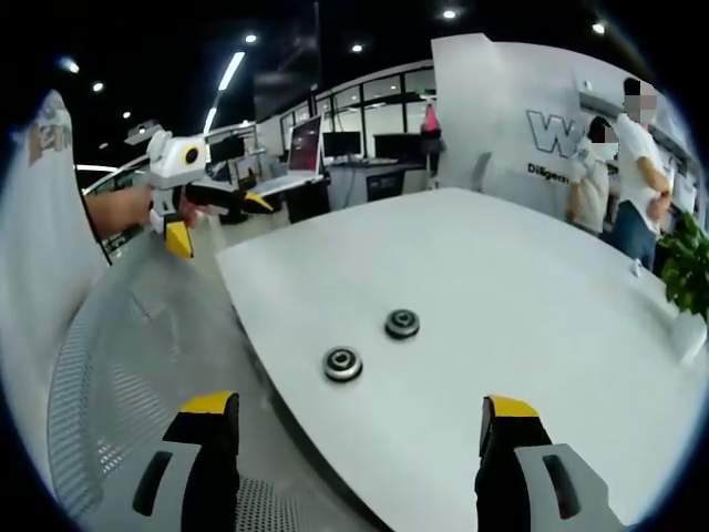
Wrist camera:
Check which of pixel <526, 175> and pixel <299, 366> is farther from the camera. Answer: pixel <526, 175>
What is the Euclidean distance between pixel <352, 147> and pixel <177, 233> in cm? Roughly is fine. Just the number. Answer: 268
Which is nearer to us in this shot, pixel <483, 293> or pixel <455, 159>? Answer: pixel <483, 293>
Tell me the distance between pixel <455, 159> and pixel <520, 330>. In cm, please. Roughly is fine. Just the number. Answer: 240
